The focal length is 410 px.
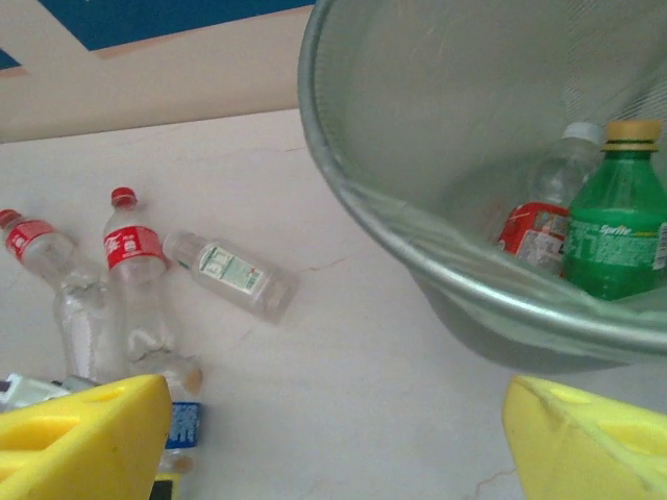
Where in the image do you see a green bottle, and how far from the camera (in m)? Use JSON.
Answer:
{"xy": [620, 229], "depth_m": 0.260}

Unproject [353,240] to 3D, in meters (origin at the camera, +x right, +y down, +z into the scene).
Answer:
(0.025, -0.011, 0.455)

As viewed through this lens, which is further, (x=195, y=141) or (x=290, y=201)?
(x=195, y=141)

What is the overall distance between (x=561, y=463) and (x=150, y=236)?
1.636 ft

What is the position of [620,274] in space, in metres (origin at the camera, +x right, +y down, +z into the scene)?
(0.193, 0.016, 0.270)

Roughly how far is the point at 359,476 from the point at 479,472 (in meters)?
0.104

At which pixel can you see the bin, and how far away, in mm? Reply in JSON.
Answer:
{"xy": [438, 250], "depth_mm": 131}

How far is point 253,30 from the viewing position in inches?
18.58

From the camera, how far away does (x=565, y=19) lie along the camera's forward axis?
262 millimetres

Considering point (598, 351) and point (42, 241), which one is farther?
point (42, 241)

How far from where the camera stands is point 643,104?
27.5cm

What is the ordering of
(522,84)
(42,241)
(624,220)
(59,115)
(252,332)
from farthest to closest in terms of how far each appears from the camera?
1. (59,115)
2. (42,241)
3. (252,332)
4. (522,84)
5. (624,220)

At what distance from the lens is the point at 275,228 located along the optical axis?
0.492 meters

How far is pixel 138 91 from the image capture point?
1.934 ft

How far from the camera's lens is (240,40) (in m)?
0.487

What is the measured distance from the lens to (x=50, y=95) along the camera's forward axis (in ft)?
2.039

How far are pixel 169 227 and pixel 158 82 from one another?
20.7 cm

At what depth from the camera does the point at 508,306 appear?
4.73 inches

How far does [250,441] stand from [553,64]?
16.46 inches
